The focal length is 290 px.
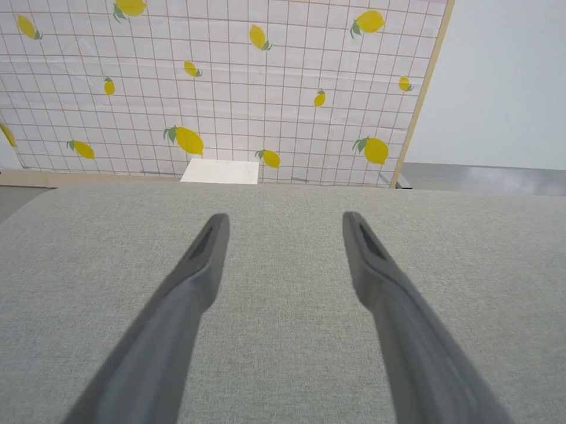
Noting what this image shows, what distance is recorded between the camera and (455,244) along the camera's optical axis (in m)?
0.336

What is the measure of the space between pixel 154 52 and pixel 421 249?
0.784 m

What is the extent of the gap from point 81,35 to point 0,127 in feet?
1.424

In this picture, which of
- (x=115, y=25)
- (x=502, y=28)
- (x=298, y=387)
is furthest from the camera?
(x=502, y=28)

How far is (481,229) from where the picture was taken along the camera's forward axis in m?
0.368

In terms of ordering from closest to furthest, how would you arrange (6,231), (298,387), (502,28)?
(298,387) → (6,231) → (502,28)

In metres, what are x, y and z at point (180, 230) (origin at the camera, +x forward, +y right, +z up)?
(0.325, -0.117, -0.021)

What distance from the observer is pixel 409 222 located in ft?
1.208

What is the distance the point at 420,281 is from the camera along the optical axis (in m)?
0.286

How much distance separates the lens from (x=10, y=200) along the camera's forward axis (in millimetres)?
913

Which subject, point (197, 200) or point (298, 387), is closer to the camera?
point (298, 387)

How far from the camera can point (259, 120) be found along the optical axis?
84.8 cm

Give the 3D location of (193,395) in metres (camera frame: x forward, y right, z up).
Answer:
(0.196, -0.061, -0.125)

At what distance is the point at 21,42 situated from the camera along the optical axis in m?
0.686

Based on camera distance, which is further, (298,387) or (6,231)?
(6,231)

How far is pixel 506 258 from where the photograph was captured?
0.323 m

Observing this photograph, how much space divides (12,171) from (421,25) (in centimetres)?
134.1

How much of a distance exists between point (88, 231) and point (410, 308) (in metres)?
0.356

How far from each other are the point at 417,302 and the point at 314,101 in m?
0.828

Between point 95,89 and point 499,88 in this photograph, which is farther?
point 499,88

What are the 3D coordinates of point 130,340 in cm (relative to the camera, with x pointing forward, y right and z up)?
(6.1, -3.3, -2.8)

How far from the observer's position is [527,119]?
3.486 ft

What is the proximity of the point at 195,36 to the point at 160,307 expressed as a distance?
0.814m
